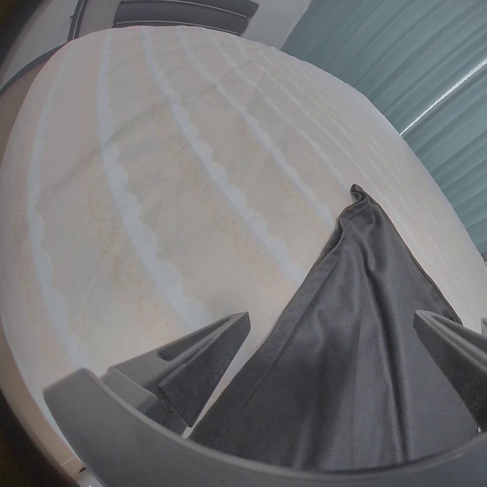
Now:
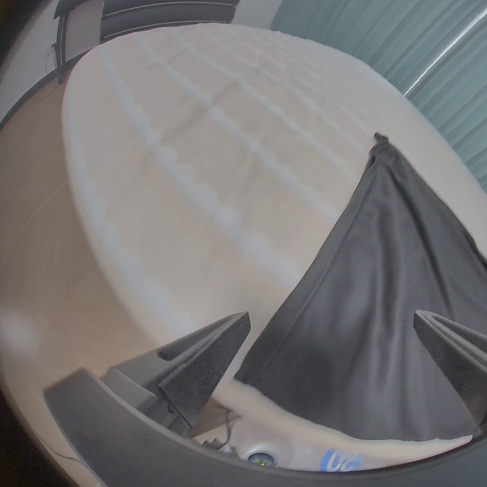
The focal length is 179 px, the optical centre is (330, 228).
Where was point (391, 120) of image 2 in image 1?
[380, 164]
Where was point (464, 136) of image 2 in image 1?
[457, 179]
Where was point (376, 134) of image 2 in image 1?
[354, 188]
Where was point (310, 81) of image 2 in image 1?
[282, 107]
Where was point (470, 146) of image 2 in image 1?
[463, 190]
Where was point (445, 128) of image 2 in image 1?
[439, 171]
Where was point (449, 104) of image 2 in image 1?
[445, 147]
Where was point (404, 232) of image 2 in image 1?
[363, 355]
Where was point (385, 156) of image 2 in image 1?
[359, 223]
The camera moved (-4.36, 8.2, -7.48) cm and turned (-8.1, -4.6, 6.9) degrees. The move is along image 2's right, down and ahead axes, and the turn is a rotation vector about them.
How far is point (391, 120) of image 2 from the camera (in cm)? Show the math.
Same point in image 1: (380, 164)
Lens distortion: too large to triangulate
Depth ≈ 44.5 cm
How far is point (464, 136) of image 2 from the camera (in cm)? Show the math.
Same point in image 1: (457, 179)
Lens distortion: too large to triangulate
Depth ≈ 115.8 cm
